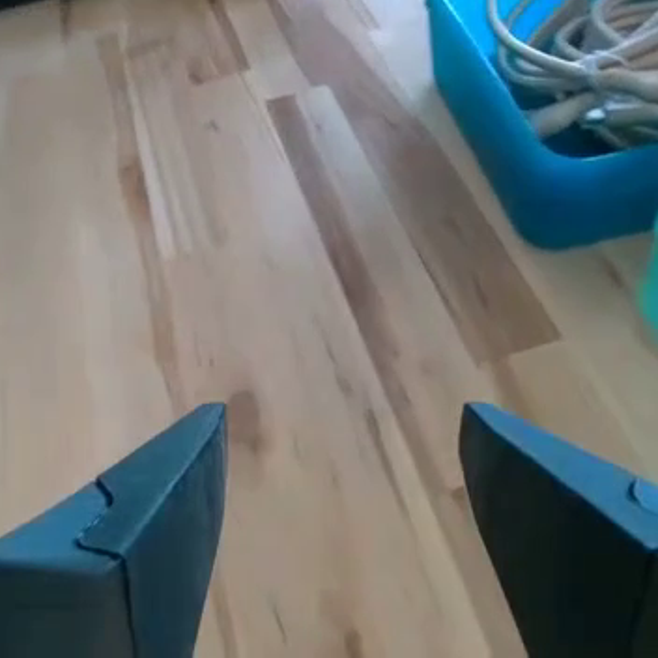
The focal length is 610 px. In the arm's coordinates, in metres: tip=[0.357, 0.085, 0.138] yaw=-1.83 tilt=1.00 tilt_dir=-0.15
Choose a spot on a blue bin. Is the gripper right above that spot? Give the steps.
Blue bin: pixel (580, 197)
Where the gripper would land: (389, 601)
Offset right in the picture ≈ 0.100 m
Offset up in the picture ≈ 0.156 m
Picture right, in the arm's axes = (cos(yaw), sin(yaw)) = (cos(-1.83), sin(-1.83)) = (-0.256, -0.967)
Picture up, in the arm's axes = (-sin(yaw), cos(yaw)) = (0.967, -0.256)
Move = offset right · picture right + offset up · picture up = 0.100 · (-0.256, -0.967) + 0.156 · (0.967, -0.256) = (0.125, -0.137) m
Goal = tip + move = (0.357, 0.085) + (0.125, -0.137) = (0.482, -0.052) m
Length of the move = √(0.125² + (-0.137)²) = 0.185 m
Lined up (within 0.02 m)? 0.185 ≥ 0.02, so no
